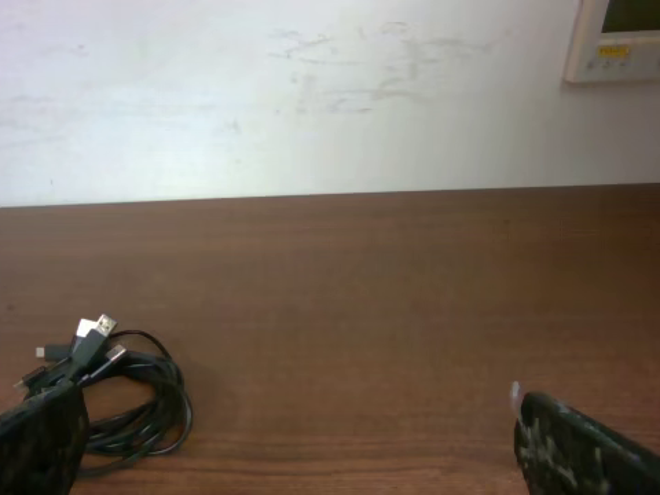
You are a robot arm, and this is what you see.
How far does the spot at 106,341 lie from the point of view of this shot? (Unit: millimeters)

Approximately 313 mm.

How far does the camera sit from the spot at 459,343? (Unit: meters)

That's 0.364 m.

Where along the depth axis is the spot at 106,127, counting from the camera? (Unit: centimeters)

About 56.9 cm.

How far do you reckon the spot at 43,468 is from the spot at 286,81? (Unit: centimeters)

Around 54.0 cm.

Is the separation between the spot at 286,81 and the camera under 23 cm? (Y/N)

N

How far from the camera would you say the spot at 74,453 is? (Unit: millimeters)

87 mm from the camera.

